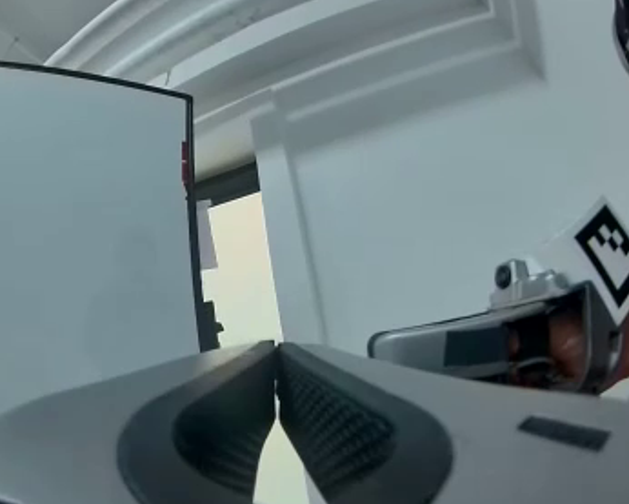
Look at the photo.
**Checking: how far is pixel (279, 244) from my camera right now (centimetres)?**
82.0cm

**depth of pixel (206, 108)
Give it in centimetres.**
104.5cm

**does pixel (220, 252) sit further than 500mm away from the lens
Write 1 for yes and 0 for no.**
1

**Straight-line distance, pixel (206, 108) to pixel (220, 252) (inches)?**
26.4in

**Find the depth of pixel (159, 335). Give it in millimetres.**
483mm

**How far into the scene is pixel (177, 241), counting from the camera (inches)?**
21.6in

